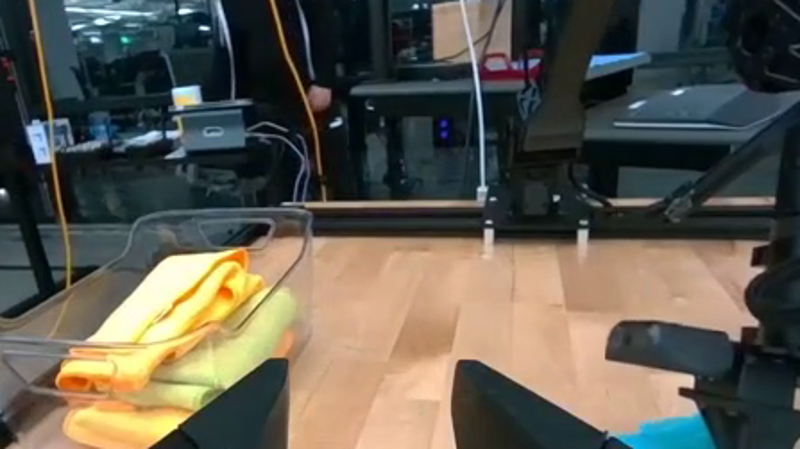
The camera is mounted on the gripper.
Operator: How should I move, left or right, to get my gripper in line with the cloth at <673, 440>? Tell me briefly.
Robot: Compared with the jaws, the cloth at <673, 440> is off to the right.
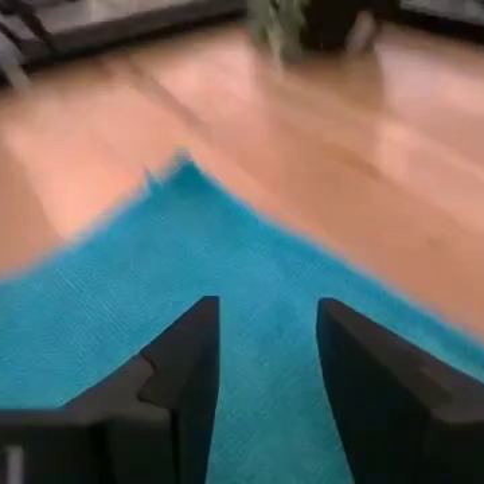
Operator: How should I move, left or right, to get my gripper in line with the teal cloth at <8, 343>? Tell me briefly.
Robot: Compared with the jaws, the teal cloth at <8, 343> is off to the left.
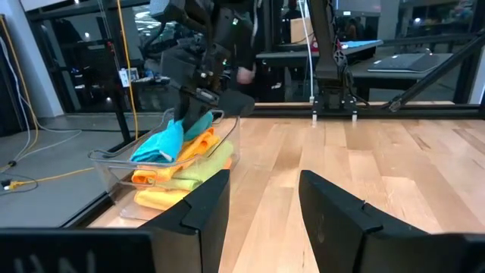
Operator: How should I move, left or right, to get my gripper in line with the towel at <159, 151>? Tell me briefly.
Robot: Compared with the jaws, the towel at <159, 151> is off to the left.
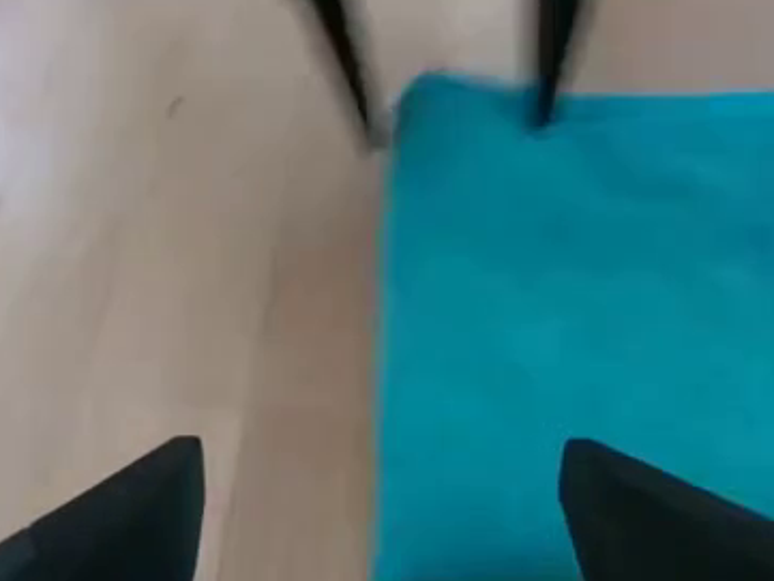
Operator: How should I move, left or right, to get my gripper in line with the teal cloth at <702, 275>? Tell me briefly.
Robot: Compared with the jaws, the teal cloth at <702, 275> is off to the right.
